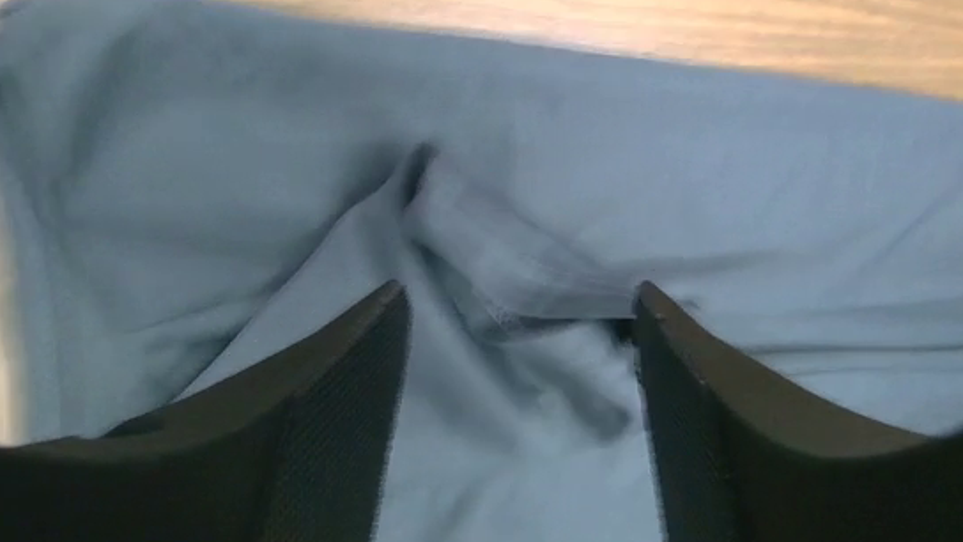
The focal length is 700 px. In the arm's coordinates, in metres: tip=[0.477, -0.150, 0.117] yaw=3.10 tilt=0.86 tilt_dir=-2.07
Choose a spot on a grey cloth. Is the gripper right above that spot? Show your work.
Grey cloth: pixel (216, 169)
Spot straight below the gripper: (404, 234)
Offset right in the image ≈ -0.054 m
Offset up in the image ≈ 0.023 m
Image right, in the arm's axes = (cos(yaw), sin(yaw)) = (cos(3.10), sin(3.10)) = (-0.999, 0.042)
Image up, in the arm's axes = (-sin(yaw), cos(yaw)) = (-0.042, -0.999)
Move = offset right × image right + offset up × image up = -0.054 × (-0.999, 0.042) + 0.023 × (-0.042, -0.999) = (0.053, -0.025) m
Target = tip + move = (0.477, -0.150) + (0.053, -0.025) = (0.530, -0.175) m
Length of the move = √(0.053² + (-0.025)²) = 0.059 m
Lined up (within 0.02 m)? 0.059 ≥ 0.02, so no
